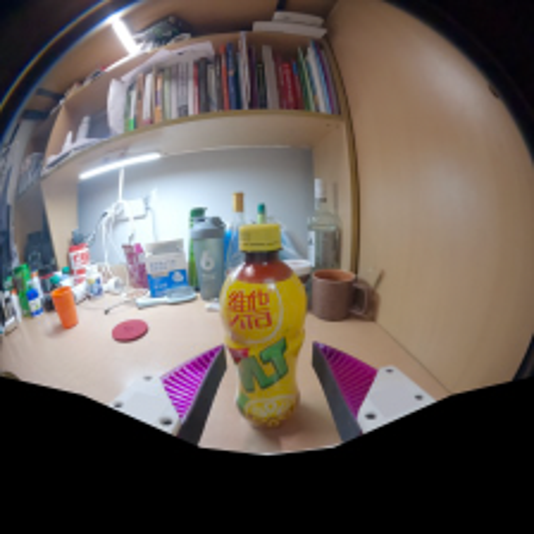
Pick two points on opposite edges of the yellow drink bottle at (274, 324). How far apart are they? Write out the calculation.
Physical span: about 5.4 cm
Opposite edges: (225, 324), (303, 324)
Span in pixels = 303 - 225 = 78 px
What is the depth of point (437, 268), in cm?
22.1
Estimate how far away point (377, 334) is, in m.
0.343
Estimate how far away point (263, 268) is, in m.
0.135
